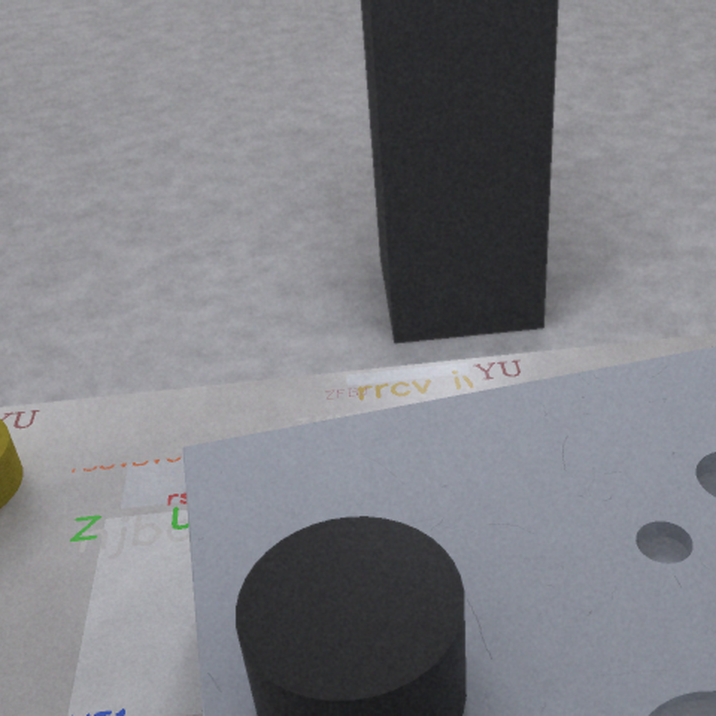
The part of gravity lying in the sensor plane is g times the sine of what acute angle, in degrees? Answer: 53
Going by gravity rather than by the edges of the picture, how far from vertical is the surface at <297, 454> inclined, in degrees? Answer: 90
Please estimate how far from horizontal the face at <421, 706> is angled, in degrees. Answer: 90
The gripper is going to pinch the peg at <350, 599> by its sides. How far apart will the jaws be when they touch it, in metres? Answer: 0.05
